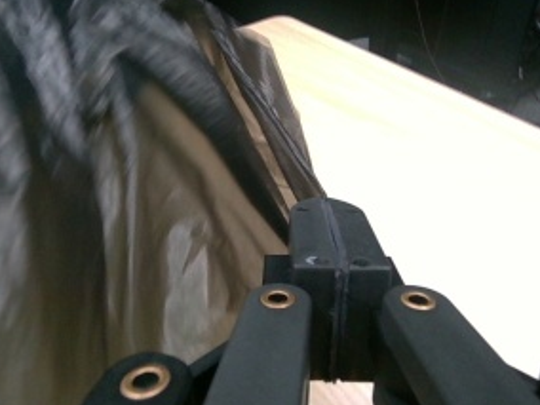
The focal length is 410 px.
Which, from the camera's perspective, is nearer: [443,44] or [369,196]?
[369,196]

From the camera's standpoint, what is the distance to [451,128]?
38.6 cm

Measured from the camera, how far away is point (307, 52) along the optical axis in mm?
529

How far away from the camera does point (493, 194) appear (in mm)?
321

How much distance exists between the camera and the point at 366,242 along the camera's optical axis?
88mm

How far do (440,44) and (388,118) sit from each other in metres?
1.32

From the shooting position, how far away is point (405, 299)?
72 mm

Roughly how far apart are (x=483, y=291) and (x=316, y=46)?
38.9cm

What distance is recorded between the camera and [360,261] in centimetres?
8.1

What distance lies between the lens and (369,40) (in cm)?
158.8

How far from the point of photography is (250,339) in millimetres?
62

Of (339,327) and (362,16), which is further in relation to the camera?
(362,16)

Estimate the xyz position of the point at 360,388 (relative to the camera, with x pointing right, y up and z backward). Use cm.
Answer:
(5.0, -10.4, -22.8)

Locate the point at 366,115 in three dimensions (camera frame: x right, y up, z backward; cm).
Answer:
(9.7, 8.8, -41.5)

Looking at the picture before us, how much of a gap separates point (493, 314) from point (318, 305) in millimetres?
219

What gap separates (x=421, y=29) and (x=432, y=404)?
66.81 inches

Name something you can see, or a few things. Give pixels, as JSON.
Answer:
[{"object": "bin bag", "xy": [67, 164]}]

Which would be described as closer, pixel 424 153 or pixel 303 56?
pixel 424 153
